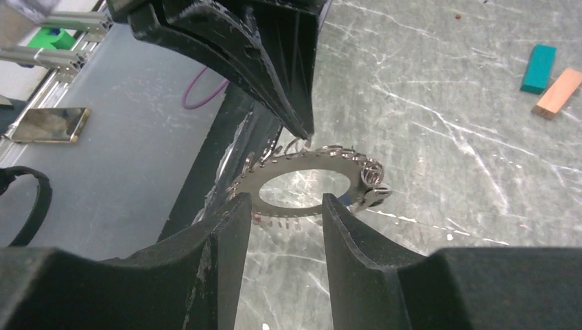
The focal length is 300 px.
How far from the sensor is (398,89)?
454 millimetres

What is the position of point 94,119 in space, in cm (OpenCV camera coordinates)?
(-38.9, -8.5, 56.9)

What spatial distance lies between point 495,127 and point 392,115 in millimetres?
134

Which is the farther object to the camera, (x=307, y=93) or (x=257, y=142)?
(x=257, y=142)

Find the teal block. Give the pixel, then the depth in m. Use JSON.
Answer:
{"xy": [538, 67], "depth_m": 0.406}

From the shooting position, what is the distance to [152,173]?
0.48m

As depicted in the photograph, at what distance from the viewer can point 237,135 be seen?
476mm

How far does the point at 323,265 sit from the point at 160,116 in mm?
385

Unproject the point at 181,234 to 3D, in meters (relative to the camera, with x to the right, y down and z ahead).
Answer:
(-0.036, 0.022, 0.094)

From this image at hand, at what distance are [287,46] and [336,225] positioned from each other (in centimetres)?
11.8

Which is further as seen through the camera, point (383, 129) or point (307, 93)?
point (383, 129)

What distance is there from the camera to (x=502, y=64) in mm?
434

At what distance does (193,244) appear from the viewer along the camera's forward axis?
0.08m

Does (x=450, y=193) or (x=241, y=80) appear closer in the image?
(x=241, y=80)

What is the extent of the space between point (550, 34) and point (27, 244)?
876 millimetres

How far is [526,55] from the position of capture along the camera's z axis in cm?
43.2

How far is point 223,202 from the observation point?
0.43 meters

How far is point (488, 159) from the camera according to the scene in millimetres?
381
